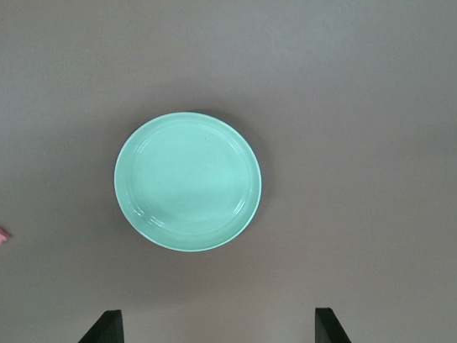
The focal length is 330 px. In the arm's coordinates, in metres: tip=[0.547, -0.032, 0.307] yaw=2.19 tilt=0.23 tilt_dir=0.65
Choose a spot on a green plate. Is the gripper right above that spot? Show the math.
Green plate: pixel (188, 180)
Going straight down, the gripper lands at: (228, 164)
Offset right in the image ~ -0.057 m
Offset up in the image ~ -0.022 m
Image right, in the arm's axes = (cos(yaw), sin(yaw)) = (cos(2.19), sin(2.19)) = (-0.580, 0.814)
Image up, in the arm's axes = (-sin(yaw), cos(yaw)) = (-0.814, -0.580)
Move = offset right * image right + offset up * image up = -0.057 * (-0.580, 0.814) + (-0.022) * (-0.814, -0.580) = (0.051, -0.034) m
New position = tip + move = (0.547, -0.032) + (0.051, -0.034) = (0.598, -0.066) m
Distance to move = sqrt(0.051**2 + (-0.034)**2) = 0.061 m
Lined up (within 0.02 m)? 0.061 >= 0.02, so no
